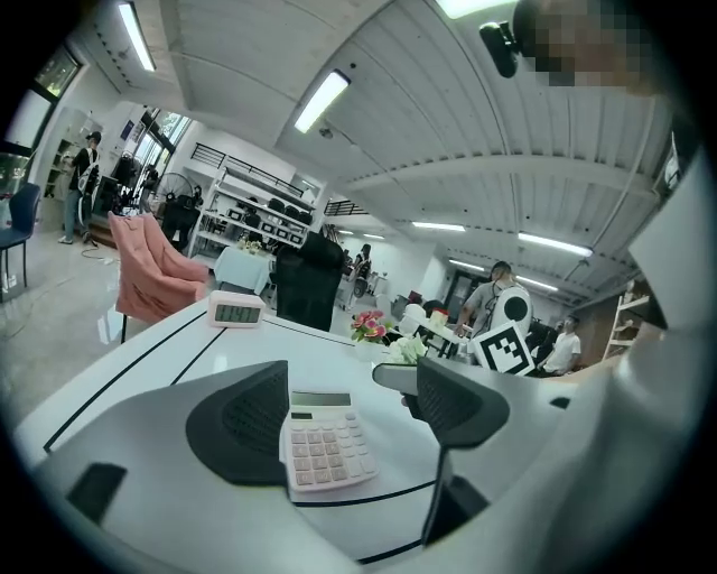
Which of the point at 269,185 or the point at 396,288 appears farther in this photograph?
the point at 396,288

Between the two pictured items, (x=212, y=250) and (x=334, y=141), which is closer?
(x=334, y=141)

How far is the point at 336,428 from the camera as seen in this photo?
0.20m

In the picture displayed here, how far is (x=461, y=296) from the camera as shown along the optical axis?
492.0 cm

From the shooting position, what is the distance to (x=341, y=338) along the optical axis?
575 mm

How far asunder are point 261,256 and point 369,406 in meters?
2.56

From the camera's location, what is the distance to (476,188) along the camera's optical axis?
2104 mm

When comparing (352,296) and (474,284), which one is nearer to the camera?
(352,296)

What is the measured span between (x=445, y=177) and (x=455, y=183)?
0.19 metres

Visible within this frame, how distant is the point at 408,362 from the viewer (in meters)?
0.45

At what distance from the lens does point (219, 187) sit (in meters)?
2.01

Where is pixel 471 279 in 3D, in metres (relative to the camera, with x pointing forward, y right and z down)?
(4.788, 3.664, -0.086)

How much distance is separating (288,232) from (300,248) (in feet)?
8.37

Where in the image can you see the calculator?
[325, 443]

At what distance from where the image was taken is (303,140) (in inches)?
94.50

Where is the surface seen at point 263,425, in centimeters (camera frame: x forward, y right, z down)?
(5.6, -4.1, 6.4)

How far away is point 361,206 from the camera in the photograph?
4.03 m

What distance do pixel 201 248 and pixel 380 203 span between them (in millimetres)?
4227
